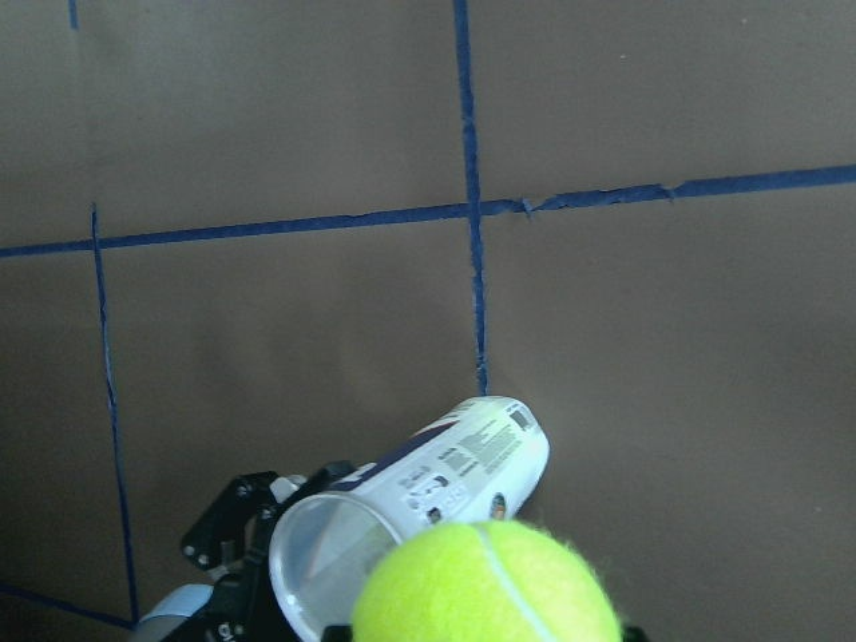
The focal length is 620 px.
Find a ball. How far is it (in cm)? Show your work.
Pixel: (488, 581)
Opposite edges: (368, 581), (597, 581)
Size in the image = 597 - 368 = 229 px
Actual size ≈ 5.6 cm
Depth = focal length * actual size / size in the image = 620 * 5.6 / 229 = 15.2 cm
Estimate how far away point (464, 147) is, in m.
0.438
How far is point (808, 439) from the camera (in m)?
0.365
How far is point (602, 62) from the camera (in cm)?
39.2
